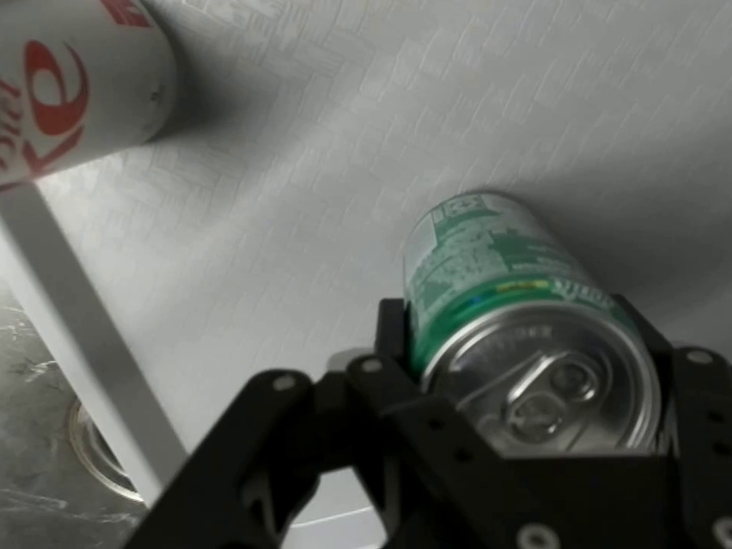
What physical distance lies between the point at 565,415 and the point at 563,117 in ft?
0.374

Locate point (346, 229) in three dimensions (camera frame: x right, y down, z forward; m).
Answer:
(-0.007, -0.018, 0.218)

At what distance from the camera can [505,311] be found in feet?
0.403

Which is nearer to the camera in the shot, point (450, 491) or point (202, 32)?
point (450, 491)

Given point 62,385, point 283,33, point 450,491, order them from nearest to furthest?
point 450,491, point 283,33, point 62,385

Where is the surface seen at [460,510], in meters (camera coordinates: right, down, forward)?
(0.013, 0.032, 0.074)

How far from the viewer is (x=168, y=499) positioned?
8.6 cm

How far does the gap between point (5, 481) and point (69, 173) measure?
364mm

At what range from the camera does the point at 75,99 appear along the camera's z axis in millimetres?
139

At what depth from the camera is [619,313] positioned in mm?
127

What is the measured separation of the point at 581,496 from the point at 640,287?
15.7cm

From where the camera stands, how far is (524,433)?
13.4 centimetres

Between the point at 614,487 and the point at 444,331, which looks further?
the point at 444,331

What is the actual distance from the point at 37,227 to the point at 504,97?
7.15 inches

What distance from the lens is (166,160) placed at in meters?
0.214

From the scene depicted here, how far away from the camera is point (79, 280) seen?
0.759ft

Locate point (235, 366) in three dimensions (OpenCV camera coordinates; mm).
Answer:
(-56, 40, 246)

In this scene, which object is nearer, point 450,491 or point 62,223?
point 450,491

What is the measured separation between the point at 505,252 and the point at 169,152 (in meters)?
0.135

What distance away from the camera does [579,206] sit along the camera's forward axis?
0.208 metres

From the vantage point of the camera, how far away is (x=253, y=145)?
0.686 feet

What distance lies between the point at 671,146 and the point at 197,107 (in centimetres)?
17.4

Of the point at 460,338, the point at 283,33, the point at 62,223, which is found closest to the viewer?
the point at 460,338
